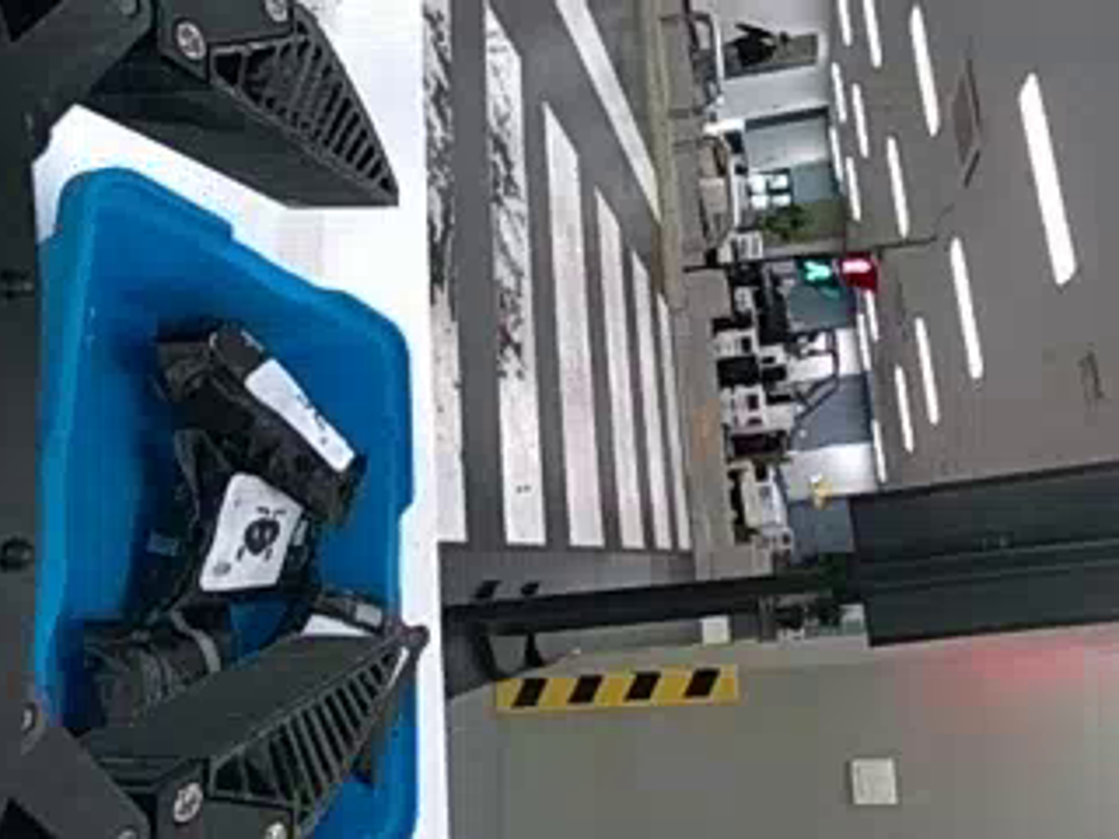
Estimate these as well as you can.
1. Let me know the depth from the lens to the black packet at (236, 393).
Roughly 0.372m.
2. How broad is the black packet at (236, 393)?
Roughly 0.046m.
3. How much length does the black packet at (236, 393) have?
Roughly 0.121m.
